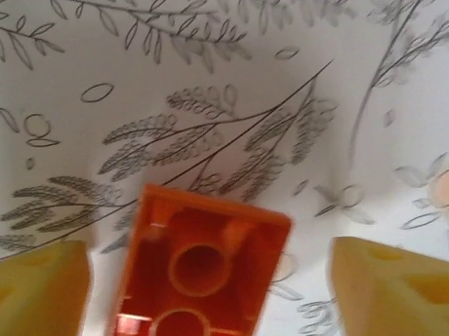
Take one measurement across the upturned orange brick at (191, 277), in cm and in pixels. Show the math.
Actual size ≈ 3.7 cm
Endpoints: (125, 262), (265, 295)
Size in pixels = √((265 − 125)² + (295 − 262)²) = 144 px
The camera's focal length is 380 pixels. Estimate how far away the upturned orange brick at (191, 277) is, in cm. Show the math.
Depth = focal length × actual size ÷ size in pixels = 380 × 3.7 ÷ 144 = 9.8 cm
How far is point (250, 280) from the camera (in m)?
0.10
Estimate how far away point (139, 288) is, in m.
0.10
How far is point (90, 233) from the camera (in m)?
0.10
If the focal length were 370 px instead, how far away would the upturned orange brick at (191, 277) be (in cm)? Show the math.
Depth = focal length × actual size ÷ size in pixels = 370 × 3.7 ÷ 144 = 9.5 cm
